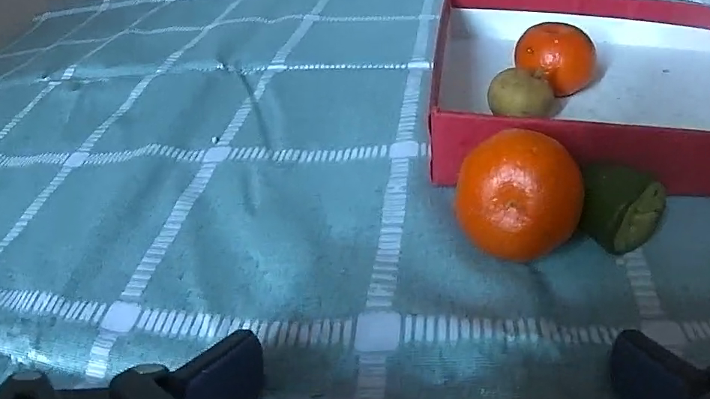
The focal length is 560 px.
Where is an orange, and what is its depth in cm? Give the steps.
Pixel: (517, 202)
Endpoints: (506, 258), (532, 131)
Size in pixels = √((532 - 506)² + (258 - 131)²) = 130 px
True size ≈ 4.2 cm
Distance from the camera = focal length · true size / size in pixels = 560 · 4.2 / 130 = 18.1 cm
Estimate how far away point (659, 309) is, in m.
0.17
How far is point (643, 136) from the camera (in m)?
0.20
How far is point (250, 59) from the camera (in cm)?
34.7
